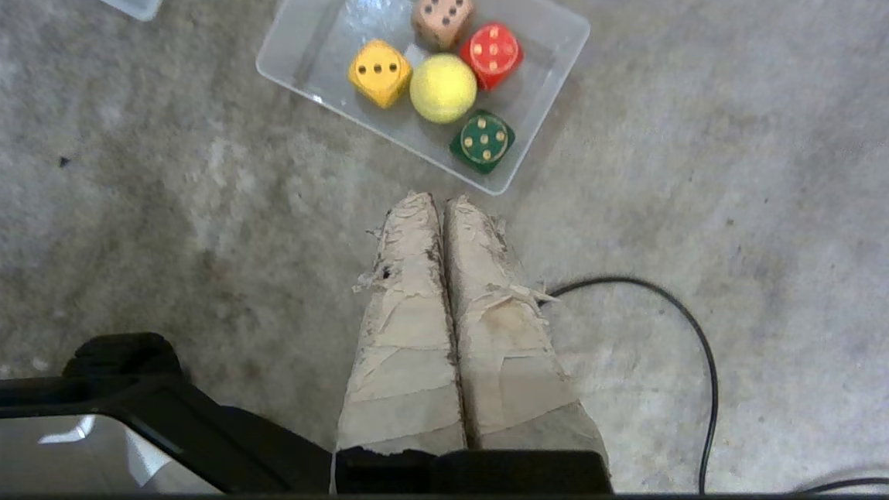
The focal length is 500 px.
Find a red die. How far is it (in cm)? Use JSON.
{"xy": [492, 55], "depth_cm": 46.9}
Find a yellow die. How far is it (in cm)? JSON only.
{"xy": [379, 73], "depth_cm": 47.7}
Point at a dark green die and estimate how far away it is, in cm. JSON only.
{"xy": [483, 142], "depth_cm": 47.4}
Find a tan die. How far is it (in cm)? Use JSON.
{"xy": [443, 13], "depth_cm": 47.1}
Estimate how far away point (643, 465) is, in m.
0.543
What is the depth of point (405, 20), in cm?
52.2
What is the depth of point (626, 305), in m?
0.529
